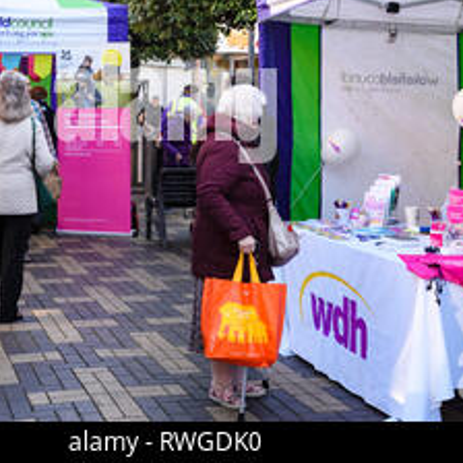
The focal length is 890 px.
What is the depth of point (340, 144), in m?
6.230
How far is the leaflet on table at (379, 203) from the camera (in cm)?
550.0
